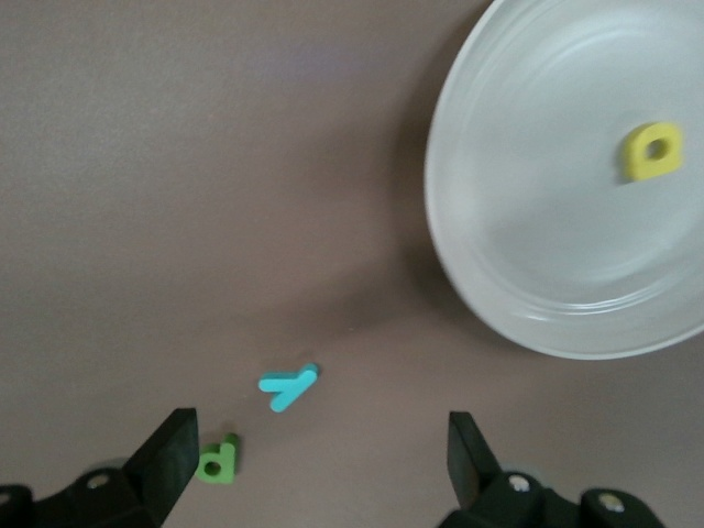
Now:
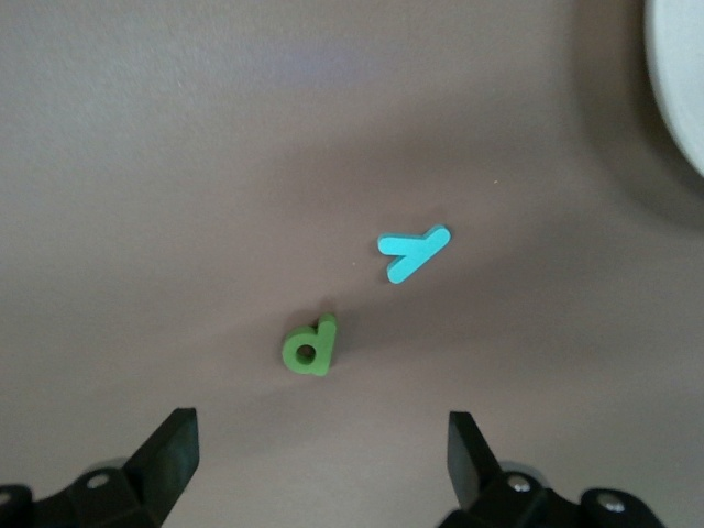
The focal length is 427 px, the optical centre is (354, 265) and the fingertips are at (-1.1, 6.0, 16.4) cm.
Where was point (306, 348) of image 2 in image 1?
[212, 463]
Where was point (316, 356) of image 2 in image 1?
[221, 470]
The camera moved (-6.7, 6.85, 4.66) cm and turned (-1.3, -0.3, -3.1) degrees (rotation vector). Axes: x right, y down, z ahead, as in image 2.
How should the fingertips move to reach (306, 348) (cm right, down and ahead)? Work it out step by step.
Same point in image 1: (212, 463)
Lens distortion: small
With the camera's turn undone = (212, 463) rotated by (1.3, 0.3, 3.1) degrees = (206, 443)
Shift in x = 206 - 306 = -100 px
Pixels from centre = 206 - 354 = -148 px
Depth = (focal length · move right - pixels from centre · move ahead) / shift = (427 · (-6.7) - (-148) · 4.66) / (-100) = (-2860.9 - (-689.68)) / (-100) = -2171.22 / (-100) = 21.7 cm
Right of the camera = (x - centre x) · depth / focal length = (306 - 354) · 21.7 / 427 = -2.4 cm
Down from the camera = (y - centre y) · depth / focal length = (348 - 265) · 21.7 / 427 = 4.2 cm
Offset = (right, down, depth) - fingertips = (-2.4, 4.2, 21.7) - (-1.1, 6.0, 16.4) = (-1.3, -1.8, 5.3) cm
If I closed now, would that point be between the fingertips? no
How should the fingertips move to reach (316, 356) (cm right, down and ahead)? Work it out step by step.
Same point in image 1: (221, 470)
Lens distortion: small
With the camera's turn undone = (221, 470) rotated by (1.3, 0.3, 3.1) degrees = (214, 451)
Shift in x = 214 - 316 = -102 px
Pixels from centre = 214 - 354 = -140 px
Depth = (focal length · move right - pixels from centre · move ahead) / shift = (427 · (-6.7) - (-140) · 4.66) / (-102) = (-2860.9 - (-652.4)) / (-102) = -2208.5 / (-102) = 21.7 cm
Right of the camera = (x - centre x) · depth / focal length = (316 - 354) · 21.7 / 427 = -1.9 cm
Down from the camera = (y - centre y) · depth / focal length = (356 - 265) · 21.7 / 427 = 4.6 cm
Offset = (right, down, depth) - fingertips = (-1.9, 4.6, 21.7) - (-1.1, 6.0, 16.4) = (-0.8, -1.4, 5.3) cm
If I closed now, would that point be between the fingertips? no
